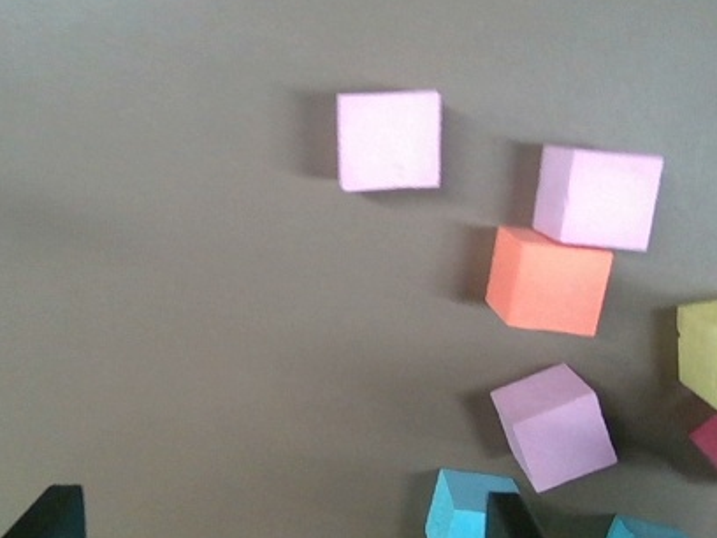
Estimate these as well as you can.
Is the orange block at 547,287 small enough across to fit between gripper fingers set to 6 inches? True or false? true
What displacement of the orange block at 547,287, in camera-frame left/right, up/down and forward/back, would make it coincide with the blue block at 454,526? Give it in inches. Count right and up and forward as positive. [-2, -7, 2]
